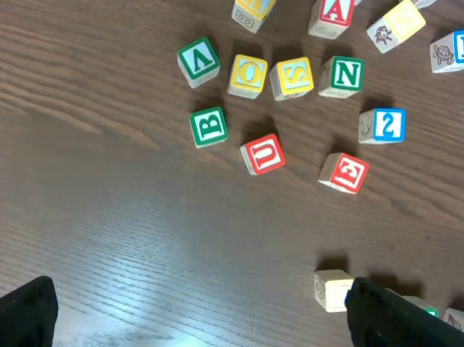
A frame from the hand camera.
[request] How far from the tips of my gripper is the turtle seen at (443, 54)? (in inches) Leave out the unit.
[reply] 14.0
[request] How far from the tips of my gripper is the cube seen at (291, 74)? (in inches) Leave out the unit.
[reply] 10.0
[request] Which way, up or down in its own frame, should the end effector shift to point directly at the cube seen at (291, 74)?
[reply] up
